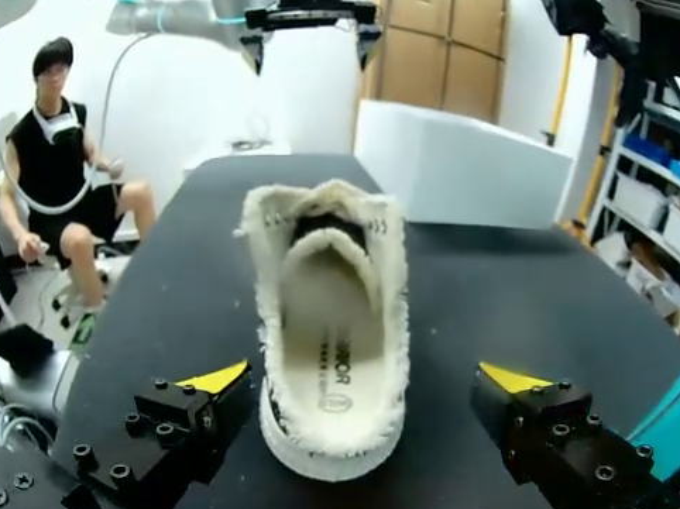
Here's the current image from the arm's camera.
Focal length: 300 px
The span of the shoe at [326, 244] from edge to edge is 7 cm.
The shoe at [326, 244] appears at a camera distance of 16 cm.
